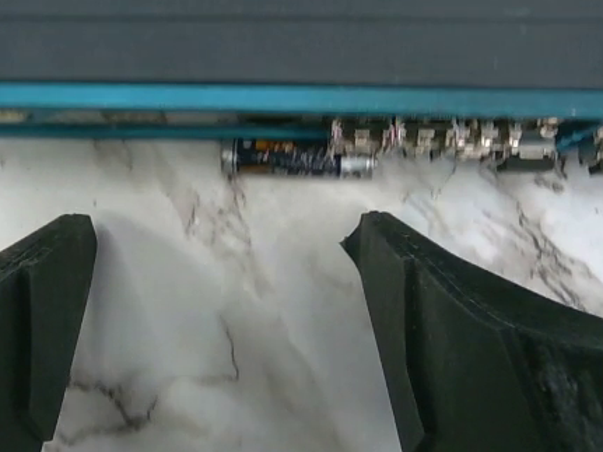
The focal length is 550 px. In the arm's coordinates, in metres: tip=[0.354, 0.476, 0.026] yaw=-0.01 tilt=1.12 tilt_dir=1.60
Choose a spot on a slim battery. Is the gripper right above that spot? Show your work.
Slim battery: pixel (245, 156)
Going straight down, the gripper lands at: (227, 231)
Error right in the image ≈ 0.006 m
Error up in the image ≈ 0.021 m
Image right, in the arm's axes = (cos(yaw), sin(yaw)) = (cos(-0.01), sin(-0.01)) = (1.000, -0.010)
Image up, in the arm's axes = (-sin(yaw), cos(yaw)) = (0.010, 1.000)
Move = error right × image right + error up × image up = 0.006 × (1.000, -0.010) + 0.021 × (0.010, 1.000) = (0.006, 0.021) m
Goal = tip + move = (0.354, 0.476) + (0.006, 0.021) = (0.360, 0.497) m
Length of the move = √(0.006² + 0.021²) = 0.022 m
Lined up (within 0.02 m)? 0.022 ≥ 0.02, so no
